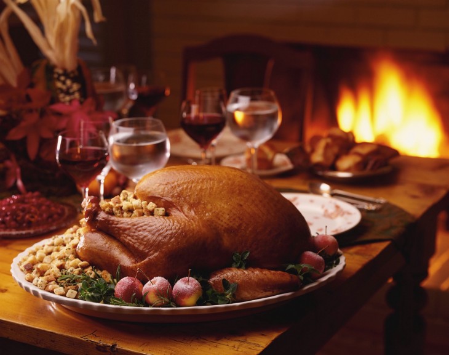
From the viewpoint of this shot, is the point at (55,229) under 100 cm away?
Nope.
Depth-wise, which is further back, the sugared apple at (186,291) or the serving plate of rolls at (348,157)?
serving plate of rolls
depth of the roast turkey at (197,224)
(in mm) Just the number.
1567
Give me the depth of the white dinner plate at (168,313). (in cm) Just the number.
149.5
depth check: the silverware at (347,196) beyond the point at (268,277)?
Yep.
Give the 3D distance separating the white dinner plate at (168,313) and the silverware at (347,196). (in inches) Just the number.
28.9
